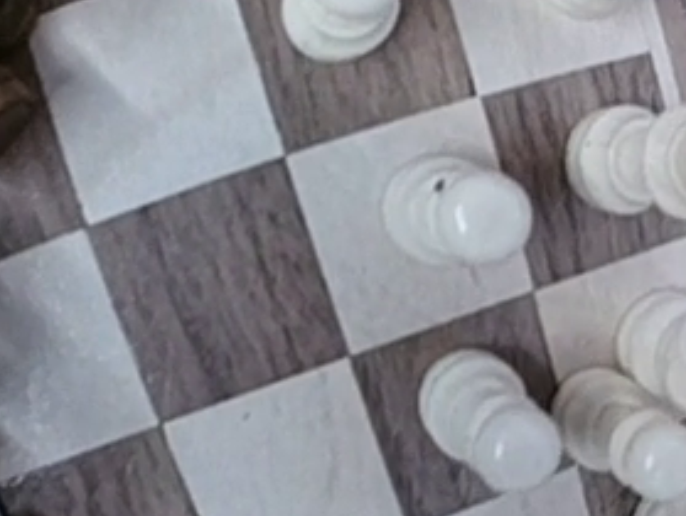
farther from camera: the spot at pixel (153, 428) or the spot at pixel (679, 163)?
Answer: spot at pixel (153, 428)
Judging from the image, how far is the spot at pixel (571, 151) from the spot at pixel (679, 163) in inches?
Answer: 1.0
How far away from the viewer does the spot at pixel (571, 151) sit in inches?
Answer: 4.7
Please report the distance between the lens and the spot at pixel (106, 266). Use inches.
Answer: 4.6
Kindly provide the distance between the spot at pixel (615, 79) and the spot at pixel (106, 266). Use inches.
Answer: 3.2
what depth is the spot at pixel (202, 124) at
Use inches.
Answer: 4.5
